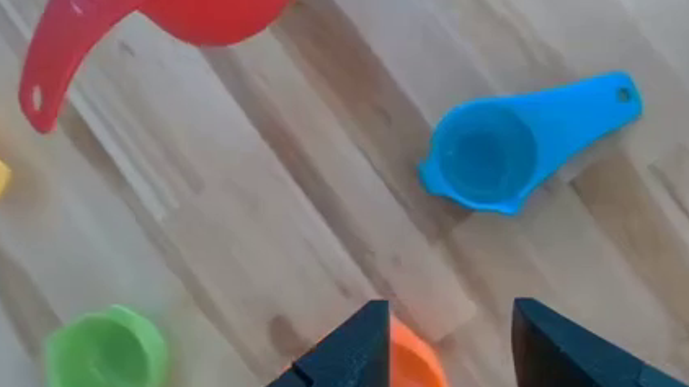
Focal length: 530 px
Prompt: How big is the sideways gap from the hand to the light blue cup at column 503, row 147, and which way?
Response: right 47mm

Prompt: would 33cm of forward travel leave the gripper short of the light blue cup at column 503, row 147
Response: no

